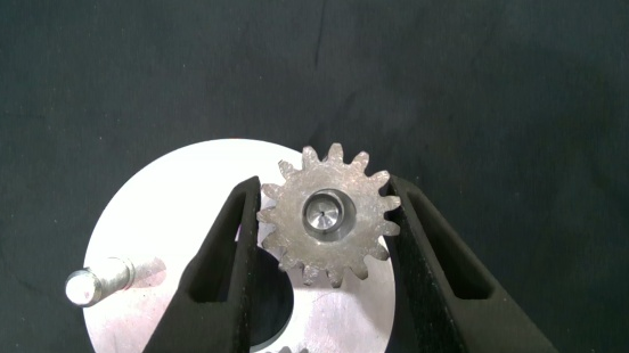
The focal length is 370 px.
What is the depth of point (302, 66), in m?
0.158
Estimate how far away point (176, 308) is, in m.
0.073
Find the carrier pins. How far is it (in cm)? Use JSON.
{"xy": [113, 277], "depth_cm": 14.6}
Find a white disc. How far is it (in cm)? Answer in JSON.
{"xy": [124, 330], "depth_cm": 16.6}
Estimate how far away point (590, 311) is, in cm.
16.0
